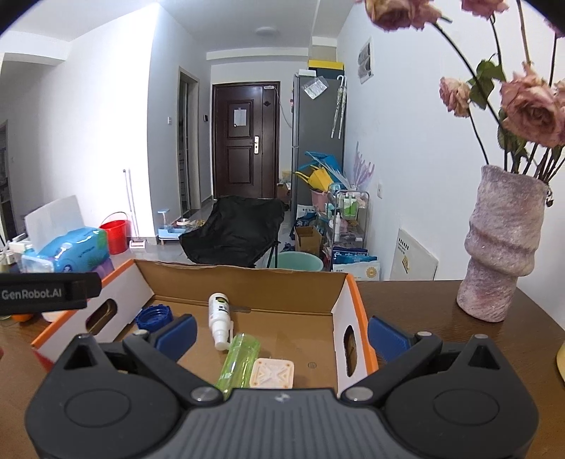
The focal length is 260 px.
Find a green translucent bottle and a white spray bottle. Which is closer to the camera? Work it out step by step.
Green translucent bottle: at (238, 364), depth ≈ 24.1 cm
White spray bottle: at (219, 320), depth ≈ 31.0 cm
Comparison: 24.1 < 31.0
Answer: green translucent bottle
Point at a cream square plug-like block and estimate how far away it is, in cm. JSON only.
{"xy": [272, 373], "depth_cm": 22.7}
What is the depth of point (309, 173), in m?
2.561
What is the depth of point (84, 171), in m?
2.191
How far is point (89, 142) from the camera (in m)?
2.070
